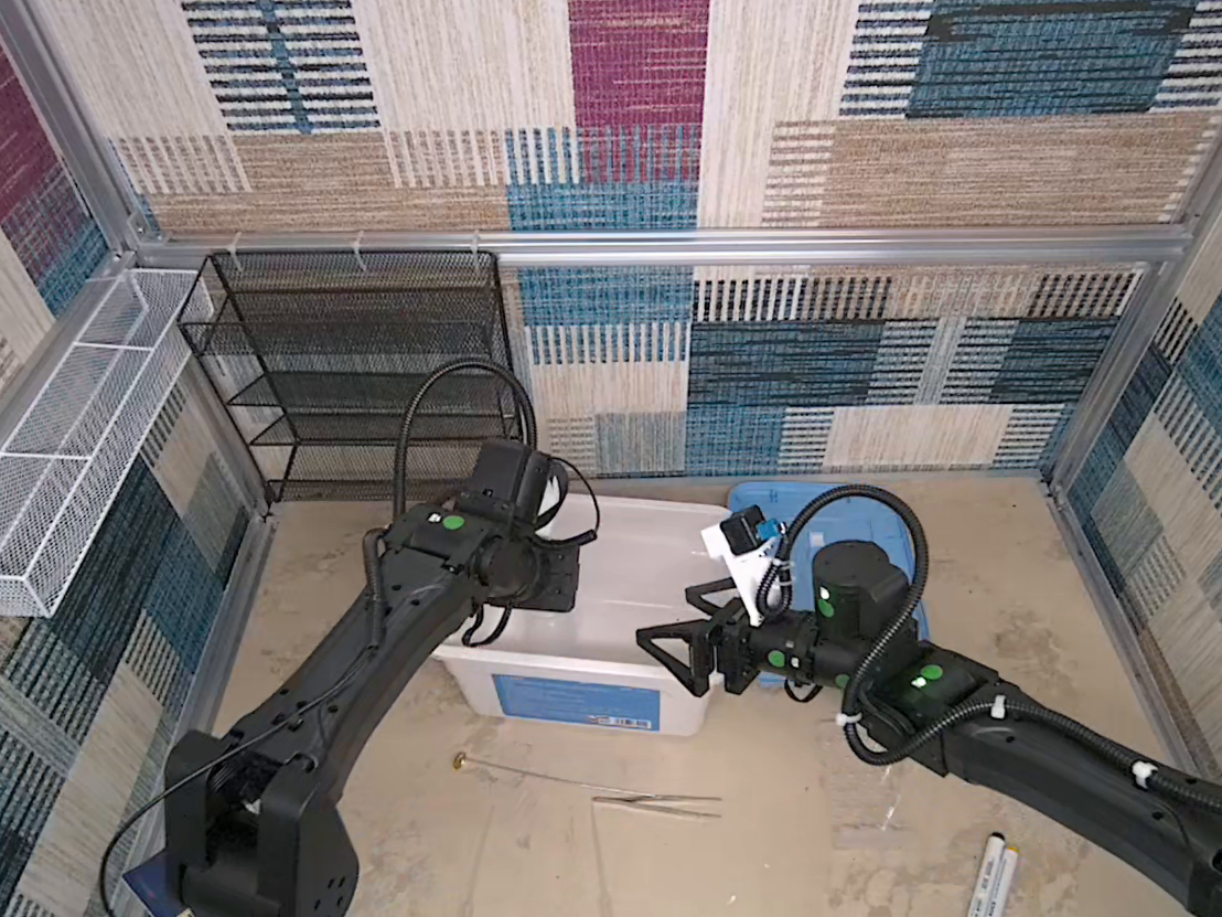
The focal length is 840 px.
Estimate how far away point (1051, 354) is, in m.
1.137
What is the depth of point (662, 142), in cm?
89.6
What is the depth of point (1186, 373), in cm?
100.6
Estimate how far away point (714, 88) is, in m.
0.857
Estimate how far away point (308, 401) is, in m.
1.159
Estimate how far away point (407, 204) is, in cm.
94.7
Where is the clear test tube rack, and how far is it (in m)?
(867, 814), 0.894 m
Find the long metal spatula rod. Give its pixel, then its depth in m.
(461, 760), 0.948 m
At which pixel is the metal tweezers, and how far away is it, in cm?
(641, 799), 91.9 cm
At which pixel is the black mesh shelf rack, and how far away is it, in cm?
(361, 375), 112.3 cm
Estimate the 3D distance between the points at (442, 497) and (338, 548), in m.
0.537
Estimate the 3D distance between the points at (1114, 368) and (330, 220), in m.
1.008
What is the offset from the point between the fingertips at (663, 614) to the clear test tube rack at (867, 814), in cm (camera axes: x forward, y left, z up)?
12.1, -22.3, -22.2
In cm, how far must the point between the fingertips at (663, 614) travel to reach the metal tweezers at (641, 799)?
25.8
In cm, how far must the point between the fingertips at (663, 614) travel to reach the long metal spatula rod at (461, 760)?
33.3
